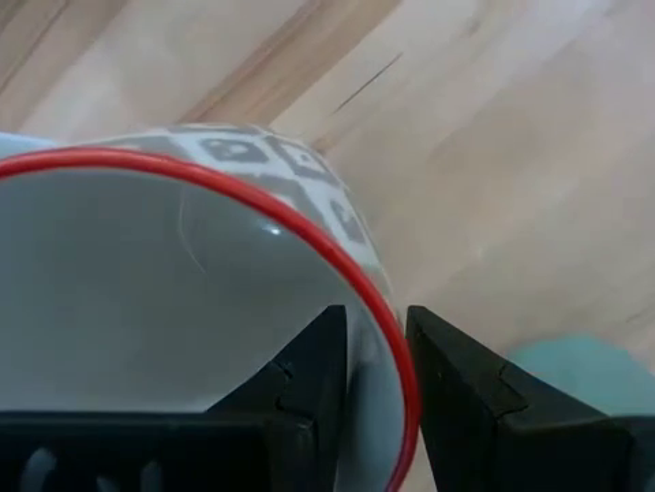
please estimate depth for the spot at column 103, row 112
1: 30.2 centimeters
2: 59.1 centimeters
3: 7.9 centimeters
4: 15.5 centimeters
4
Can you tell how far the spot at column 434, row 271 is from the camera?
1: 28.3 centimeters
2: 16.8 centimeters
2
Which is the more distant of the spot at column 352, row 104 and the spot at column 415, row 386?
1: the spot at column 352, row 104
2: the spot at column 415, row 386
1
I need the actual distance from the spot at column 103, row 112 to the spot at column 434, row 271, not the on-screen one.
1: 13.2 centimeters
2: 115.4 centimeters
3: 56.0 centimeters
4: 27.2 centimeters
1
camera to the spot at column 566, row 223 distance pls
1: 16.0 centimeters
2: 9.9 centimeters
1
